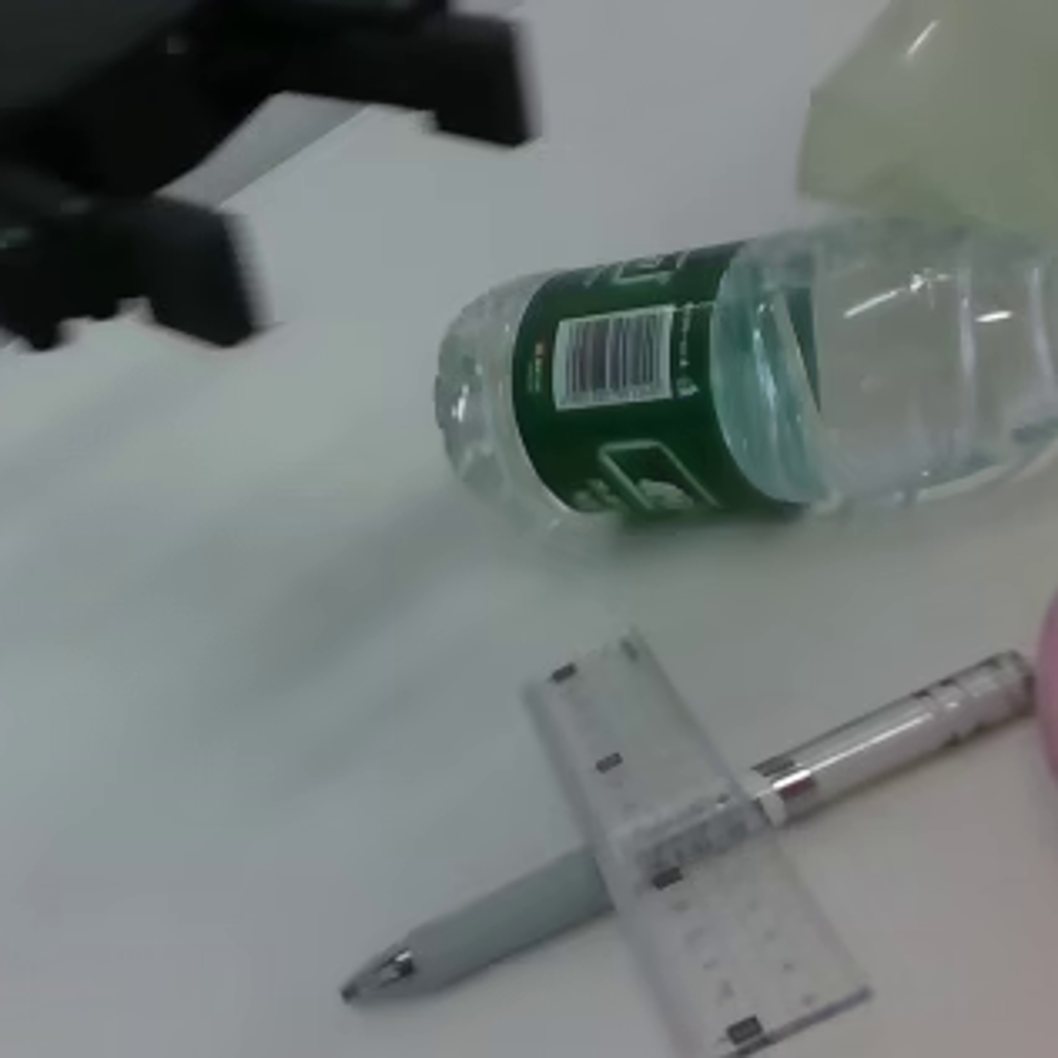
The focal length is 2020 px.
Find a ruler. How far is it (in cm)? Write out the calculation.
Position in the image: (748, 965)
Edges: (609, 888), (761, 810)
Size in the image = sqrt((761 - 609)^2 + (888 - 810)^2) = 171 px
Physical size ≈ 3.1 cm
Depth = focal length * physical size / size in the image = 2020 * 3.1 / 171 = 36.6 cm
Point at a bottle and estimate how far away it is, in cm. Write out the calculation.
Position in the image: (888, 356)
Edges: (829, 226), (863, 502)
Size in the image = sqrt((863 - 829)^2 + (502 - 226)^2) = 278 px
Physical size ≈ 6.0 cm
Depth = focal length * physical size / size in the image = 2020 * 6.0 / 278 = 43.6 cm
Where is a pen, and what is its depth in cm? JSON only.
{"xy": [949, 714], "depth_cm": 36.8}
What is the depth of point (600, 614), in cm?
46.5
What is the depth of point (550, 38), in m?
0.861
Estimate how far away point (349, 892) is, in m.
0.421
